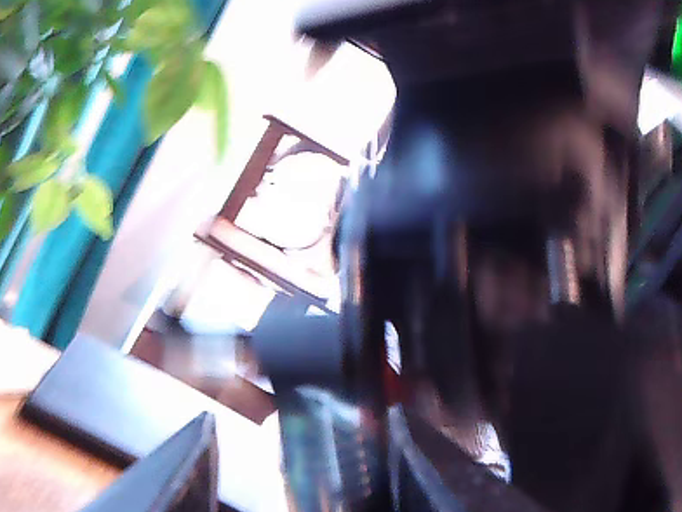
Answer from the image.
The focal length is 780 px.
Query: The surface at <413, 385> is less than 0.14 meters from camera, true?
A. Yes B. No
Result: B.
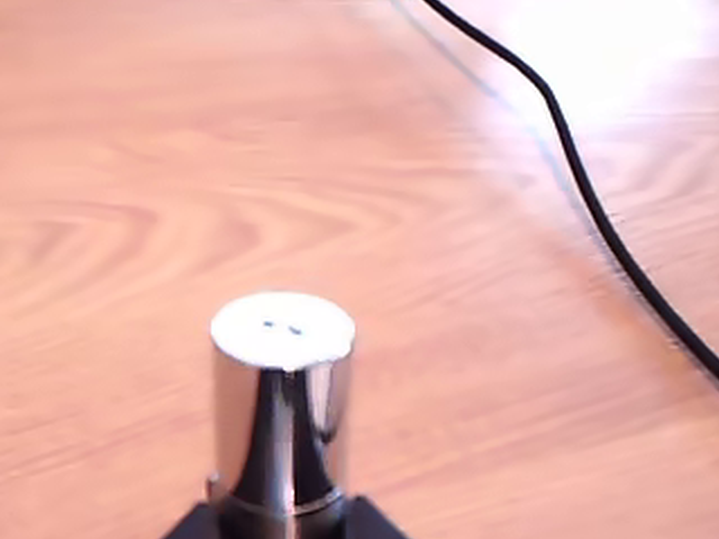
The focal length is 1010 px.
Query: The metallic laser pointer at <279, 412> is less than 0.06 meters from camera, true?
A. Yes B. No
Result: B.
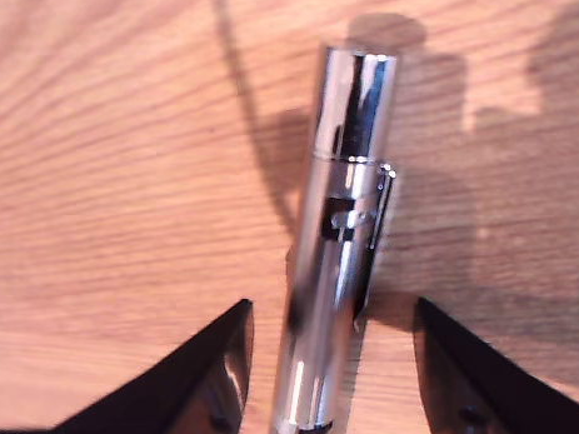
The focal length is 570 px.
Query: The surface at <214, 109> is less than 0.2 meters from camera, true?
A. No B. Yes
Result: B.
